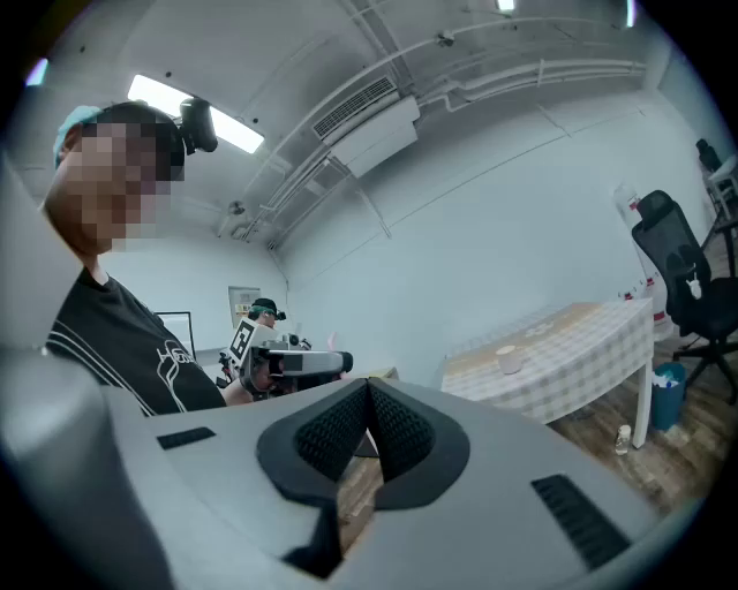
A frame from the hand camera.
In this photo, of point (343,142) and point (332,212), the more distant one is point (332,212).
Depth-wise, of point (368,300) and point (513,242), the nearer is point (513,242).
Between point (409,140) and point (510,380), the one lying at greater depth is point (409,140).
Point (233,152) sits 1.3 m from the camera.
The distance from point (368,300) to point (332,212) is 1.3 m.
